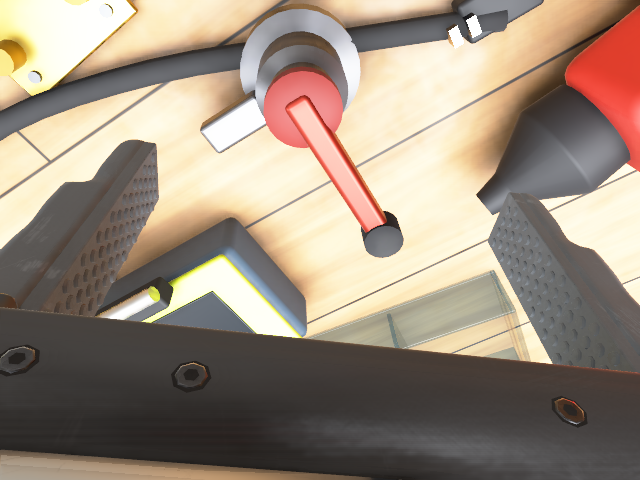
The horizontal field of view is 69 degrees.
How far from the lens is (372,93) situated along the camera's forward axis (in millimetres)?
341

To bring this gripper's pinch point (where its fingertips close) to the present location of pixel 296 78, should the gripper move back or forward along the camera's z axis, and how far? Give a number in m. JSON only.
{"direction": "forward", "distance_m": 0.095}

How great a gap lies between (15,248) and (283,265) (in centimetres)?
34.2

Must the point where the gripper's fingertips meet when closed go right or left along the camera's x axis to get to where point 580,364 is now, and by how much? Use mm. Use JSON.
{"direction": "right", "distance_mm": 55}

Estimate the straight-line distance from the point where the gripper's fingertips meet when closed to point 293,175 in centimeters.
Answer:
23.0

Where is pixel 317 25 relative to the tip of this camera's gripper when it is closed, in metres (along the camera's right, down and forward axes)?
(-0.006, -0.119, 0.141)

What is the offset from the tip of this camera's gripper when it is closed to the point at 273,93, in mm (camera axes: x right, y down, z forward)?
(-29, -64, 99)

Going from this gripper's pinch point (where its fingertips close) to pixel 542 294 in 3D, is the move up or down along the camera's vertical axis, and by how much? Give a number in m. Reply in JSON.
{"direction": "down", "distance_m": 0.029}

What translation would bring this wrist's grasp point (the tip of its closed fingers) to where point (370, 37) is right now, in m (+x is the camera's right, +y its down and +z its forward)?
(0.028, -0.115, 0.149)

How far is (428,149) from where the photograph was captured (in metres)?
0.370

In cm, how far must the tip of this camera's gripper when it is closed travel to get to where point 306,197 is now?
24.0

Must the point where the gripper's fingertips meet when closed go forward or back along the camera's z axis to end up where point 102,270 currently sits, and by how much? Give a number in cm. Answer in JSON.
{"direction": "back", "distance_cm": 4.4}

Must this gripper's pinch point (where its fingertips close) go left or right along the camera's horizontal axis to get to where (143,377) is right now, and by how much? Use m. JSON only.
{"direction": "left", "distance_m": 0.026}

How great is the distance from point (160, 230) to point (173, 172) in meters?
0.059

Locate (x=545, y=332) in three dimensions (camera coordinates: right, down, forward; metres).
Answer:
(0.058, 0.024, 0.121)

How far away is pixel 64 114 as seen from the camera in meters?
0.338

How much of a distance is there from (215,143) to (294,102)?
0.085 metres

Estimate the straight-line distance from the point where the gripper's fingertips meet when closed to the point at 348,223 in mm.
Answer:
257

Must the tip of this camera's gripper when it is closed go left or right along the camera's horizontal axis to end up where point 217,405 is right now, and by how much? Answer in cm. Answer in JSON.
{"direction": "left", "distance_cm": 1.7}

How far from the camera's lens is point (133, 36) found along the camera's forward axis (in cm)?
31.0
